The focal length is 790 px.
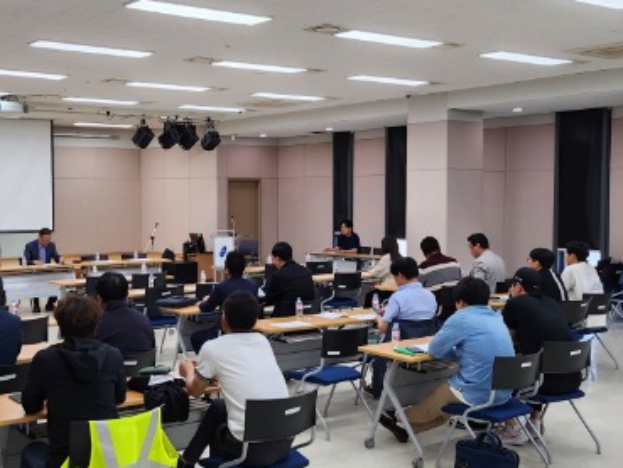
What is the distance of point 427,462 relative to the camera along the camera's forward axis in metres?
6.04

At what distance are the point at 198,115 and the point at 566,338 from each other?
11377 millimetres

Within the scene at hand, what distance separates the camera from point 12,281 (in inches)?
481

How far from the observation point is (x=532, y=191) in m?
15.5

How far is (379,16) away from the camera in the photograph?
720 cm

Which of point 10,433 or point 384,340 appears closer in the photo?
point 10,433

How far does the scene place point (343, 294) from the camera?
36.1ft

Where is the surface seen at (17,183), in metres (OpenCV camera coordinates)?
(-6.01, -1.04, 15.70)

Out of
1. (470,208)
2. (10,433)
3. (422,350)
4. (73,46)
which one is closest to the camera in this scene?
(10,433)

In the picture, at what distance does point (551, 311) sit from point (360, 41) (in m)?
3.67

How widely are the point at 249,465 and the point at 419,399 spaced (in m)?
2.75

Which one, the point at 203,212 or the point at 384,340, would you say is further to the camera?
the point at 203,212

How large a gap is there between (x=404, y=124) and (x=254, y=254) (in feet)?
14.7

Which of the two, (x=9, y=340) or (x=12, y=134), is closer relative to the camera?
(x=9, y=340)

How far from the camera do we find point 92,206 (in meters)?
19.0

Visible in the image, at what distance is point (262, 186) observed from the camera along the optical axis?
20.4 m

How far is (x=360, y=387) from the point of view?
7.70m

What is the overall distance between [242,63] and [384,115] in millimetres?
5257

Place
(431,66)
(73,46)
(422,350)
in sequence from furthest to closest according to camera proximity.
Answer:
(431,66) > (73,46) > (422,350)

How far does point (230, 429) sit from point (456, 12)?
14.9 feet

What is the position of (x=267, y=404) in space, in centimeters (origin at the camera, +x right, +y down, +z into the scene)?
(-23, 88, 408)

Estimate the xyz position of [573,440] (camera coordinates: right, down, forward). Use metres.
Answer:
(2.12, 1.67, 6.67)

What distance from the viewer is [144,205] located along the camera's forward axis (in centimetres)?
1992
